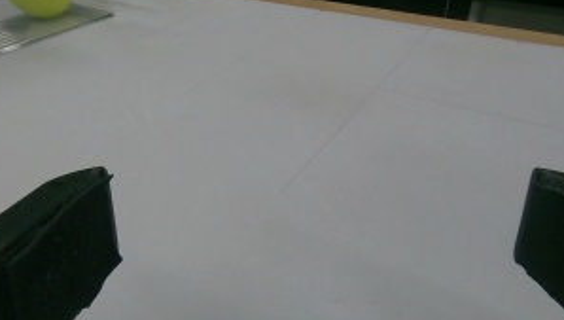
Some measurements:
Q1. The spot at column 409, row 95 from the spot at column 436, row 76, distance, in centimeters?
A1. It's about 4.3 cm.

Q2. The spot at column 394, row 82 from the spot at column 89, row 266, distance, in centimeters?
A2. It's about 27.5 cm.

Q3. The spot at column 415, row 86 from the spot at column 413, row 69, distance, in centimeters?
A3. It's about 3.1 cm.

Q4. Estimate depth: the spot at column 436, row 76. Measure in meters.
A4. The camera is 0.320 m from the spot at column 436, row 76.

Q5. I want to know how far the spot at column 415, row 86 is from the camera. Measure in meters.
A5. 0.307 m.

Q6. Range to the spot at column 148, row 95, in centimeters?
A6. The depth is 30.2 cm.

